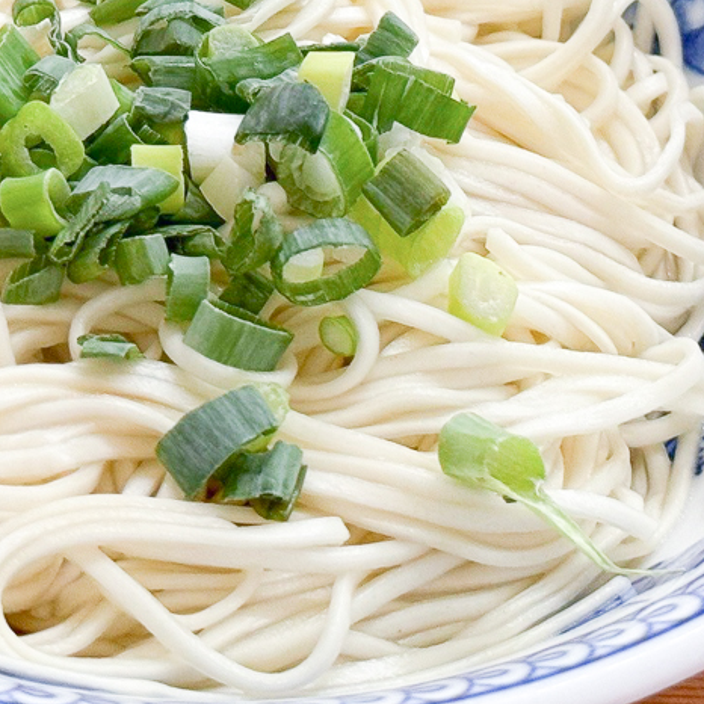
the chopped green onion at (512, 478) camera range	26.1 cm
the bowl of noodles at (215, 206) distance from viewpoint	27.9 cm
